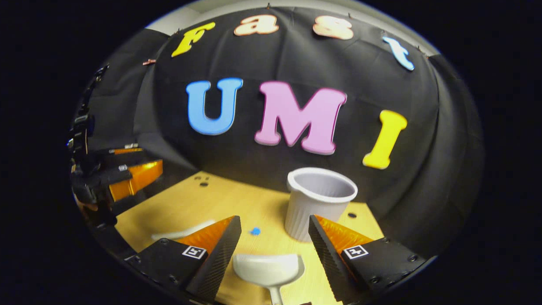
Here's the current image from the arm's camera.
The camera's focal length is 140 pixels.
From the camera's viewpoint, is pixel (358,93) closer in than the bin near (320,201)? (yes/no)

No.

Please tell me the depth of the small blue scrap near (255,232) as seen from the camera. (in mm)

Around 414 millimetres.

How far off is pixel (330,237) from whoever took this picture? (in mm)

Around 87 millimetres.

